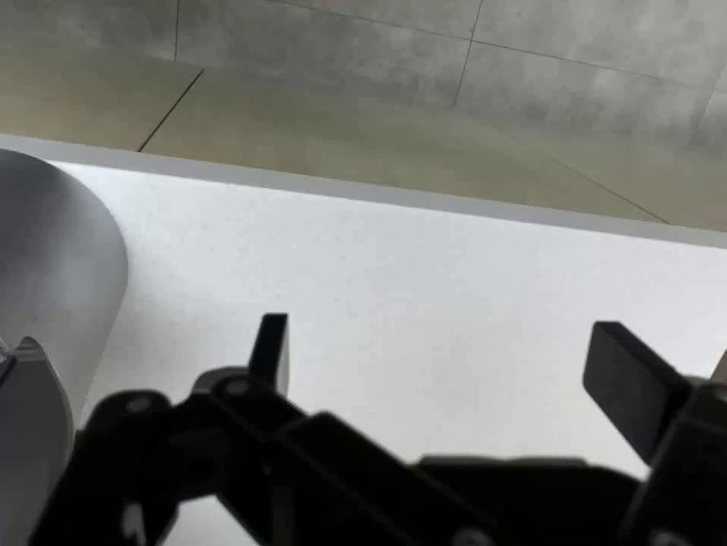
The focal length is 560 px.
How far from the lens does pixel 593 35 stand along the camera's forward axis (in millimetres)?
1258

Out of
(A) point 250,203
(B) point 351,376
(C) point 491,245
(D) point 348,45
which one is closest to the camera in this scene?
(A) point 250,203

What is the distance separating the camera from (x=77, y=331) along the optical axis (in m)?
0.253

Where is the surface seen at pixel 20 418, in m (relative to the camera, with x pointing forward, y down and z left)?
(0.324, 0.088, 0.207)

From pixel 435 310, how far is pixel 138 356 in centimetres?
22.3

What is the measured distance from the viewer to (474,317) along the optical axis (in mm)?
433

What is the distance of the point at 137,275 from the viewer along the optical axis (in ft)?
1.219

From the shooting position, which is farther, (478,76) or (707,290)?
(478,76)

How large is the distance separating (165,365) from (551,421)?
33.1 cm

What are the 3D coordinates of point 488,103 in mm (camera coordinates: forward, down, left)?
(1283, -386, -284)

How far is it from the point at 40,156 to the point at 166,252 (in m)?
0.093

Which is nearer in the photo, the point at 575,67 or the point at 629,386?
the point at 629,386

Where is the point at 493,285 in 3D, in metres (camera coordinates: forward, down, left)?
(0.423, 0.009, -0.097)

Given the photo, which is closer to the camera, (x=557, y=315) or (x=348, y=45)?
(x=557, y=315)

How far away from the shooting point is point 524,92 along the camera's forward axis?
1.288 m

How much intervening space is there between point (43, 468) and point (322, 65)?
105.9cm

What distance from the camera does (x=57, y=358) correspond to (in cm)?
22.4

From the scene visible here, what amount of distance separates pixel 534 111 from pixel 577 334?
97.9cm

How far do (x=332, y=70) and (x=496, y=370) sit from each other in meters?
0.912

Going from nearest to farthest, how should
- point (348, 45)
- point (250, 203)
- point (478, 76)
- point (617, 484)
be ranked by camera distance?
point (617, 484) → point (250, 203) → point (348, 45) → point (478, 76)

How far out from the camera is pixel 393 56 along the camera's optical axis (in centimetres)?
120.1

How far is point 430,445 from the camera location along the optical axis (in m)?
0.486

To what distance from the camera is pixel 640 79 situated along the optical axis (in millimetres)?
1321
